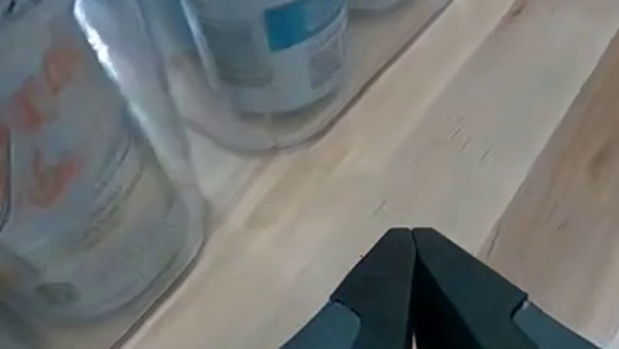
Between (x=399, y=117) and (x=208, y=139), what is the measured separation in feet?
0.23

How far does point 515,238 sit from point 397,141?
0.177 feet

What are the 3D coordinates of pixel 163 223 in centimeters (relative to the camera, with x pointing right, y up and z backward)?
(-4.1, -1.4, -16.8)

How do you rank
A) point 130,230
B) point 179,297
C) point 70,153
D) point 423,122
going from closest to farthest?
point 70,153, point 130,230, point 179,297, point 423,122

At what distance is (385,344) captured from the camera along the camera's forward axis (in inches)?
2.44

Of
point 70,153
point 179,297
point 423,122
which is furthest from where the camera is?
point 423,122

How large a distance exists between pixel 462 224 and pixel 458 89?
0.06 metres

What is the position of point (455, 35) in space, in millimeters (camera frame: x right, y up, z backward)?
(61, 57, -226)

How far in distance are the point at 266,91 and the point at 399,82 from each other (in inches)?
2.10

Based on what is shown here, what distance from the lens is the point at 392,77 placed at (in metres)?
0.22

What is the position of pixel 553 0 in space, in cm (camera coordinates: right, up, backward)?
(10.6, 7.5, -23.1)

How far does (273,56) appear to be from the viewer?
0.18 meters

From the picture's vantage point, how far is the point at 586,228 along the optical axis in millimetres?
169

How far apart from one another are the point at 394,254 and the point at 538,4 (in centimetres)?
18.5

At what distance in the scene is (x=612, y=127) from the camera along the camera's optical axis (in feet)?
0.62

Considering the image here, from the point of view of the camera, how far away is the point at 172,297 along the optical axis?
17.8 cm

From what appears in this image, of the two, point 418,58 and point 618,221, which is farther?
point 418,58

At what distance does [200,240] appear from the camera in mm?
185

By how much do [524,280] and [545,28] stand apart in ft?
0.38

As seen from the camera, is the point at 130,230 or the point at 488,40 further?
the point at 488,40

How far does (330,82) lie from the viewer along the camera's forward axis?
8.02 inches

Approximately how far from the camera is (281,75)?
0.630 ft

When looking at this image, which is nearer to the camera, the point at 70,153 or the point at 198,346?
the point at 70,153
